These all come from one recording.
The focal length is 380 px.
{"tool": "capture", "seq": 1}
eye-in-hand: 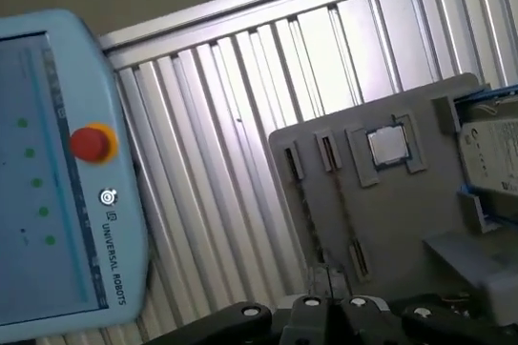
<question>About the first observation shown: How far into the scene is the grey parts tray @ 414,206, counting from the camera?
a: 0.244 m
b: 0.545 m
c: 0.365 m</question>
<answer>c</answer>
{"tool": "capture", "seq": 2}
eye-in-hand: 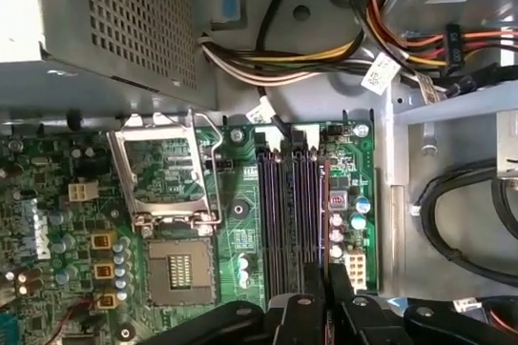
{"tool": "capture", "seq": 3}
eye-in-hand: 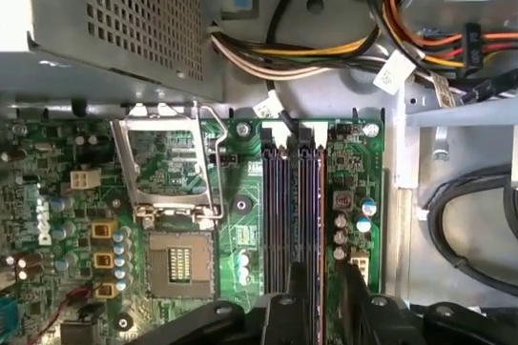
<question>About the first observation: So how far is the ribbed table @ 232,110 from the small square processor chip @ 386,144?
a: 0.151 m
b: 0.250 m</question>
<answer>a</answer>
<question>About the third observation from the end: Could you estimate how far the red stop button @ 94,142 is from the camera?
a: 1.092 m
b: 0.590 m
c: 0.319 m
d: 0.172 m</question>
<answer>c</answer>
